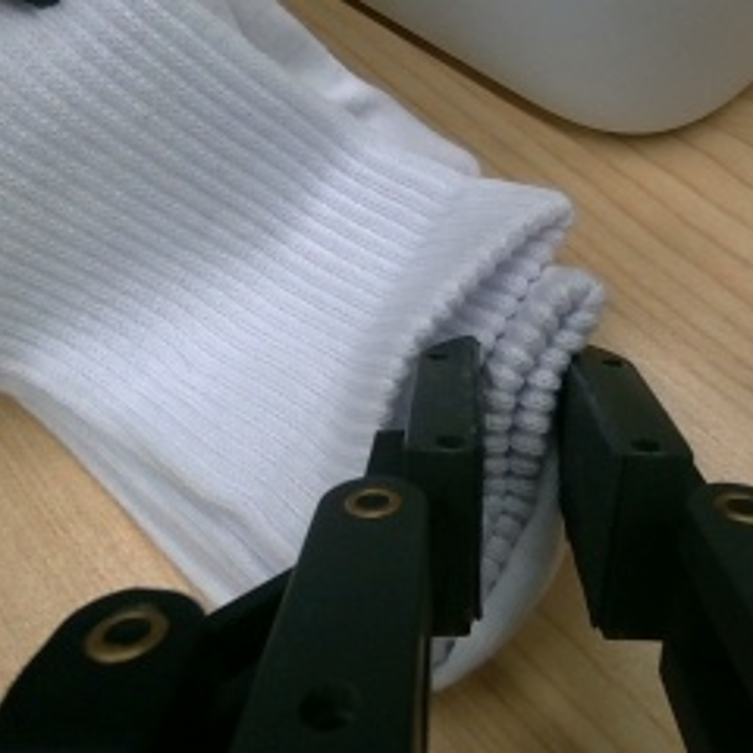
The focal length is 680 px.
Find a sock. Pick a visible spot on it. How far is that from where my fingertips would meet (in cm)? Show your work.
Where the fingertips would meet: at (517, 415), depth ≈ 11.2 cm
Sock: at (189, 268), depth ≈ 11.4 cm
Forward = object depth - fingertip depth = 11.4 - 11.2 = 0.2 cm
Right of the fingertips ≈ -5.5 cm
Down from the fingertips ≈ -2.5 cm
Straight-line distance = √(forward² + right² + down²) = √(0.2² + (-5.5)² + (-2.5)²) = 6.0 cm
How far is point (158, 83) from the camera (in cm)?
9.6
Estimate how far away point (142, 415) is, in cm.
10.5
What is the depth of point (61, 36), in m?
0.089
